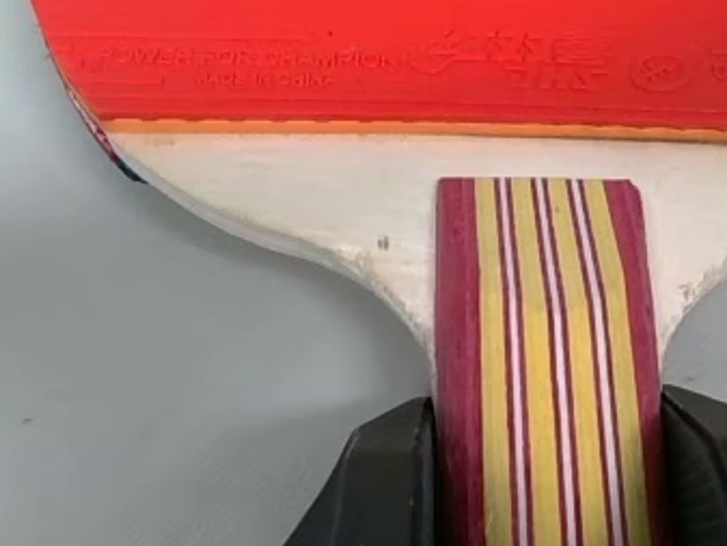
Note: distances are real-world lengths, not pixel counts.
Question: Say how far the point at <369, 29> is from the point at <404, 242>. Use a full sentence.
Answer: As the crow flies, the point at <369, 29> to the point at <404, 242> is 1.2 inches.

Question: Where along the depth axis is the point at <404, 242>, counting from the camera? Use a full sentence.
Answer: The point at <404, 242> appears at a camera distance of 4.1 inches.

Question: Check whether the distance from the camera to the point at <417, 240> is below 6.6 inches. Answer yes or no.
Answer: Yes.

